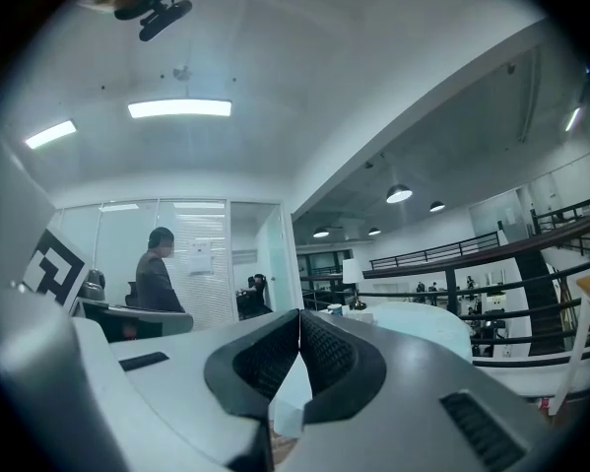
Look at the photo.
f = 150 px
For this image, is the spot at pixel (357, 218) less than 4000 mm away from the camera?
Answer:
No.
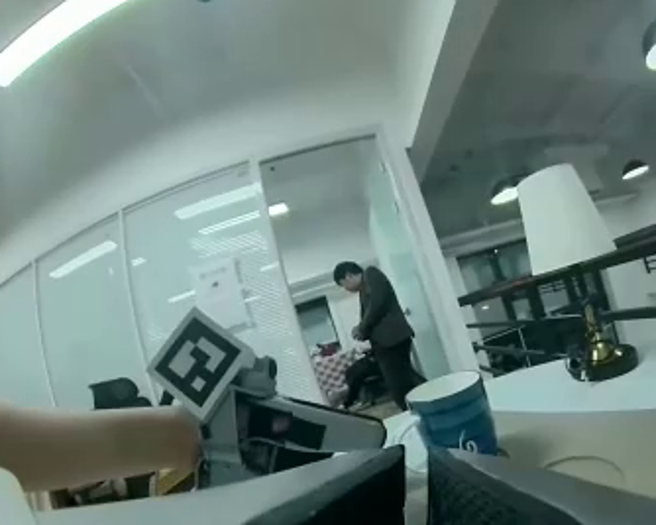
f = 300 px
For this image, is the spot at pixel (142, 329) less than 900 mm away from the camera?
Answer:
No.
